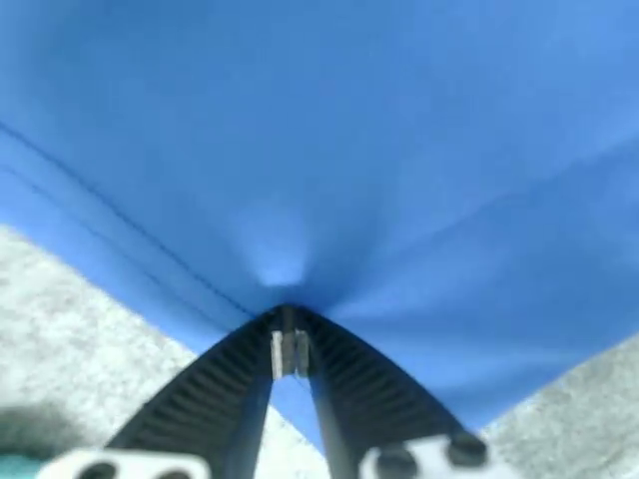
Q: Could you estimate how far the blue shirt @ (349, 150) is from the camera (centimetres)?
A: 10.4 centimetres
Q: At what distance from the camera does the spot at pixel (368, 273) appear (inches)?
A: 4.8 inches
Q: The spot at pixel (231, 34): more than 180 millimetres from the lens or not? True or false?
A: false
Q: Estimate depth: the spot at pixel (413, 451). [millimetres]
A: 76 millimetres
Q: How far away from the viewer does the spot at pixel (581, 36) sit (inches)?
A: 3.9 inches
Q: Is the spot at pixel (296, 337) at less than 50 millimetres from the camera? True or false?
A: false
